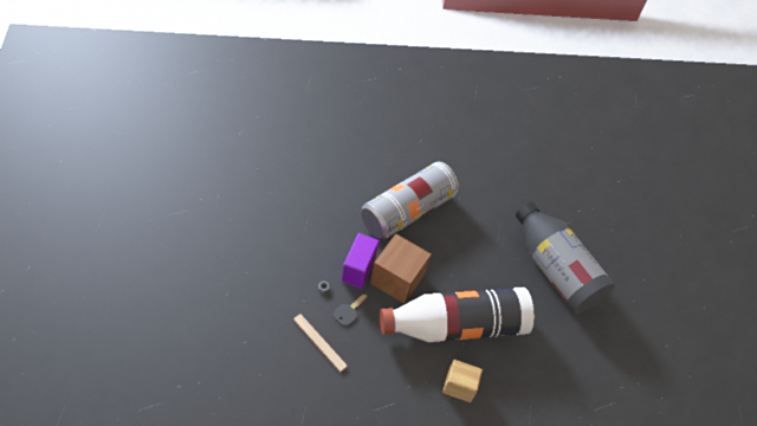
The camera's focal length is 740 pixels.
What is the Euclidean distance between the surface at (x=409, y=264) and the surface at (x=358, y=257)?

Around 6 centimeters.

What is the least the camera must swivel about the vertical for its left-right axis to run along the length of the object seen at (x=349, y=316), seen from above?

Around 48°.

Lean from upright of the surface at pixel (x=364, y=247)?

Around 90°.

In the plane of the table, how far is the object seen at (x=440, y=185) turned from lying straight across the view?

Around 39°.

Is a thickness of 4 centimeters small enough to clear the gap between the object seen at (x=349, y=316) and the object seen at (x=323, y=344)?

Nope.

